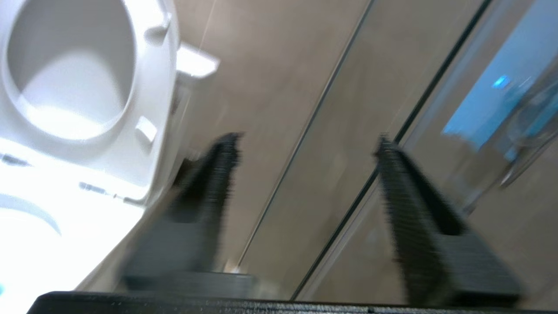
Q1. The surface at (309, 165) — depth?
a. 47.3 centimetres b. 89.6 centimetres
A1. b

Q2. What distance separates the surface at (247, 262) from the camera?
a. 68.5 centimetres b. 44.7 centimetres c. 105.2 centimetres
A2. c

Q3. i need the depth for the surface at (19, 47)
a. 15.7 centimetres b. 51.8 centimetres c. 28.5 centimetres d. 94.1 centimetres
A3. b

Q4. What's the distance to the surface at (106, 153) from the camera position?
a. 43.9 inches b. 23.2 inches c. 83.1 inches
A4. b

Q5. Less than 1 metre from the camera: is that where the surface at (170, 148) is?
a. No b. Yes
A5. b

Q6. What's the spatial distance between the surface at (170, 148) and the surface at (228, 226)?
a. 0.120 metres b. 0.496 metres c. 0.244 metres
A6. b

